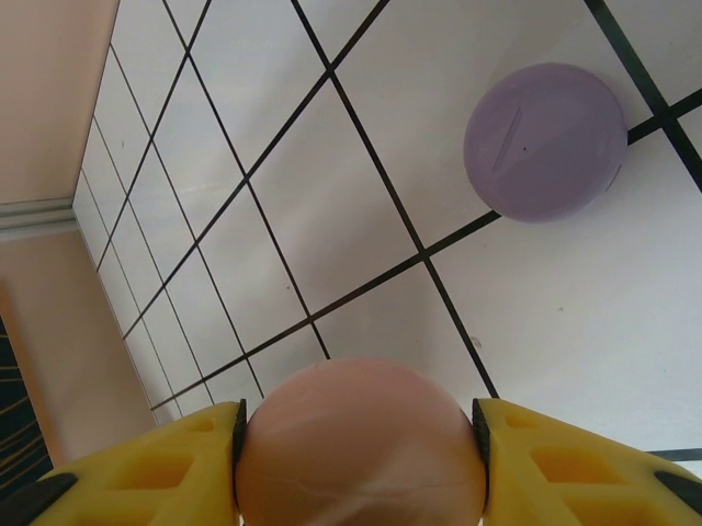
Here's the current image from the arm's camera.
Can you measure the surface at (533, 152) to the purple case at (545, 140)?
0.5 cm
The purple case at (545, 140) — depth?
13.0 cm
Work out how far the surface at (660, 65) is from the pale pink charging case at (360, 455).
13.3 cm
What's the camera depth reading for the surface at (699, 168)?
12.1 cm
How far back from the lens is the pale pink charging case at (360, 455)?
7.5 cm
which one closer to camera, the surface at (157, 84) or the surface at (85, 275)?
the surface at (157, 84)
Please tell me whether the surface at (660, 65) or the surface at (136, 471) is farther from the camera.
the surface at (660, 65)
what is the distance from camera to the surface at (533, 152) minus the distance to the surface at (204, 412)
4.8 cm
